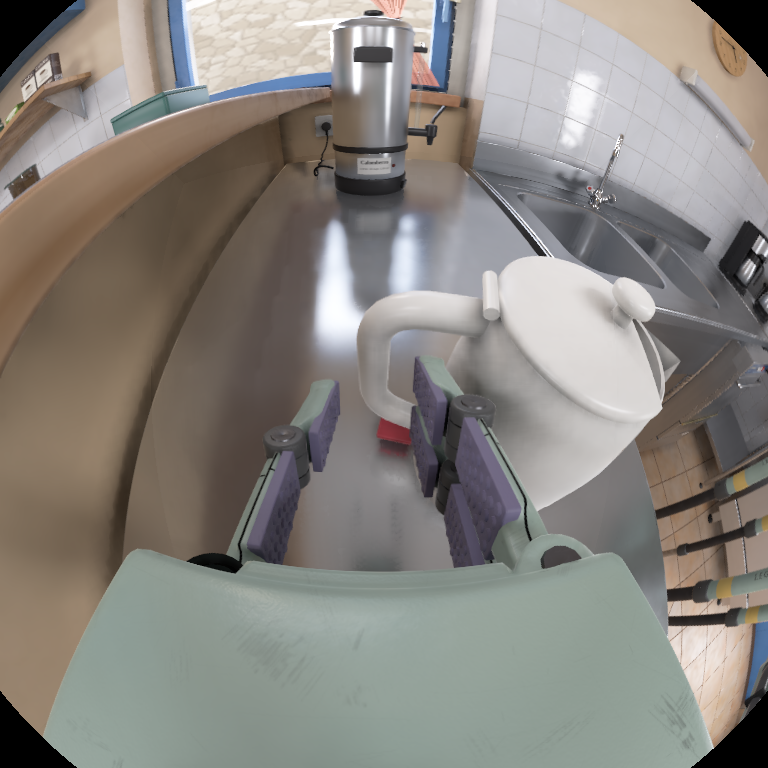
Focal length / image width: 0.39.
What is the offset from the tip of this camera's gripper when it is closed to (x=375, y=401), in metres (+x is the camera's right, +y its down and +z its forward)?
(-0.002, -0.001, 0.081)

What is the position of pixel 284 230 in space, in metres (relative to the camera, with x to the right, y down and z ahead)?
(-0.190, -0.294, 0.493)

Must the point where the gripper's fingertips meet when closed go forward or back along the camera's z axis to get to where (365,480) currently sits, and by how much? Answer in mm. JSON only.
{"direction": "forward", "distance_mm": 125}

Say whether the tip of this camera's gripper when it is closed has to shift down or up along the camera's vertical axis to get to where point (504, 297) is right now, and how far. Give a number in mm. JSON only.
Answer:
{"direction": "up", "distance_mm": 51}

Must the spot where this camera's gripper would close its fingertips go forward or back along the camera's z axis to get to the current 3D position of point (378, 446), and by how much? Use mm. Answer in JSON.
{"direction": "forward", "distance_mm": 143}

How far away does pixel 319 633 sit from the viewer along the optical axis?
0.084 ft

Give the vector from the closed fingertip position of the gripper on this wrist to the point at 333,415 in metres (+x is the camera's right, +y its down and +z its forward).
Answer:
(-0.019, 0.000, 0.000)

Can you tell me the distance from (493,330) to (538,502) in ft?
0.367

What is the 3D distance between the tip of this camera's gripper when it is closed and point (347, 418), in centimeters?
16.2

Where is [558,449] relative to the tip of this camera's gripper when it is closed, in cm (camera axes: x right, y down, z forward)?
(8.0, 1.5, -1.7)

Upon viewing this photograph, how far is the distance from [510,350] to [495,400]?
25 millimetres

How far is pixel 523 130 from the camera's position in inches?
25.82

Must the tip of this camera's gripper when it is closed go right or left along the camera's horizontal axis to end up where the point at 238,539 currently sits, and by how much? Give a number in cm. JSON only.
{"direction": "left", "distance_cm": 3.1}

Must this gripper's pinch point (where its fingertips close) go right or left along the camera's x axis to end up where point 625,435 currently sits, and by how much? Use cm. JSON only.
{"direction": "right", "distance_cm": 10.9}

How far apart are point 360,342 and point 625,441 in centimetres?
14.6

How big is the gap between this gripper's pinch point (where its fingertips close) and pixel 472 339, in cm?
6.3

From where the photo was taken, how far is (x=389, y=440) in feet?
0.852

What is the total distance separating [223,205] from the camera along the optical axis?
19.44 inches

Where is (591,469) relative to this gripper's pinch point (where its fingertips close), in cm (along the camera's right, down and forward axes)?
(10.8, 2.9, -1.0)

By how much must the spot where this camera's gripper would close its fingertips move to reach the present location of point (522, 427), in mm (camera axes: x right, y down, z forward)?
(64, 5, -11)
